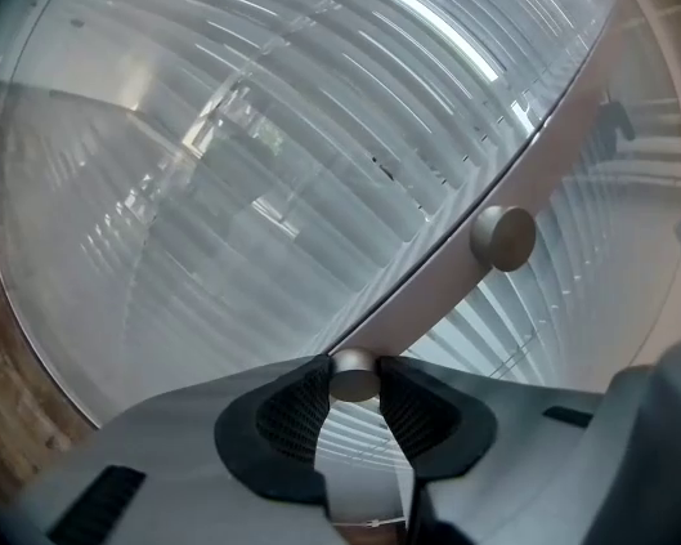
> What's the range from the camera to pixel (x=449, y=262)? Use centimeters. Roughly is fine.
9 centimeters.
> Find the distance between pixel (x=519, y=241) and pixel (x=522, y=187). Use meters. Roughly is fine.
0.03 meters.
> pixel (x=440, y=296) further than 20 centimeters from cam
Nope.
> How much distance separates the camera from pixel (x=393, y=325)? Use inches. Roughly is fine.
4 inches.
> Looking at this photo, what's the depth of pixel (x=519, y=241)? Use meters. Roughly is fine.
0.07 meters.
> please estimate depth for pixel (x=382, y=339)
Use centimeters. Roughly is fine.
10 centimeters.
